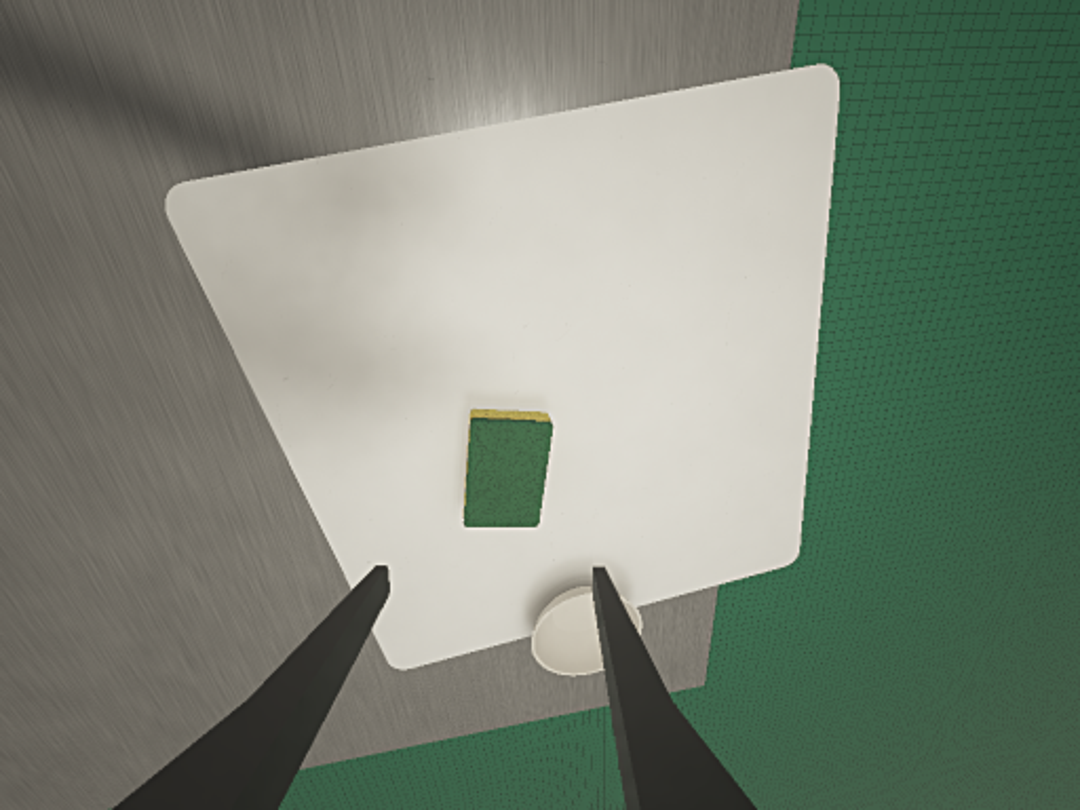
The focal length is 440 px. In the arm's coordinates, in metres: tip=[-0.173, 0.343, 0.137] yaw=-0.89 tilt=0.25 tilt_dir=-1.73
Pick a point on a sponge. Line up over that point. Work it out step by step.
Sponge: pixel (507, 467)
Spot straight below the gripper: (473, 353)
Error right in the picture ≈ 0.021 m
Error up in the picture ≈ -0.087 m
Picture right, in the arm's axes = (cos(yaw), sin(yaw)) = (cos(-0.89), sin(-0.89)) = (0.629, -0.777)
Picture up, in the arm's axes = (-sin(yaw), cos(yaw)) = (0.777, 0.629)
Move = error right × picture right + error up × picture up = 0.021 × (0.629, -0.777) + (-0.087) × (0.777, 0.629) = (-0.054, -0.071) m
New position = tip + move = (-0.173, 0.343) + (-0.054, -0.071) = (-0.227, 0.272) m
Length of the move = √((-0.054)² + (-0.071)²) = 0.089 m
Lined up before moving (within 0.02 m)? 0.089 ≥ 0.02, so no
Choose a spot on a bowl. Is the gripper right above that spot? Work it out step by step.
Bowl: pixel (572, 633)
Spot straight below the gripper: (473, 353)
Error right in the picture ≈ 0.084 m
Error up in the picture ≈ -0.309 m
Picture right, in the arm's axes = (cos(yaw), sin(yaw)) = (cos(-0.89), sin(-0.89)) = (0.629, -0.777)
Picture up, in the arm's axes = (-sin(yaw), cos(yaw)) = (0.777, 0.629)
Move = error right × picture right + error up × picture up = 0.084 × (0.629, -0.777) + (-0.309) × (0.777, 0.629) = (-0.187, -0.260) m
New position = tip + move = (-0.173, 0.343) + (-0.187, -0.260) = (-0.360, 0.083) m
Length of the move = √((-0.187)² + (-0.260)²) = 0.320 m
Lined up (within 0.02 m)? 0.320 ≥ 0.02, so no
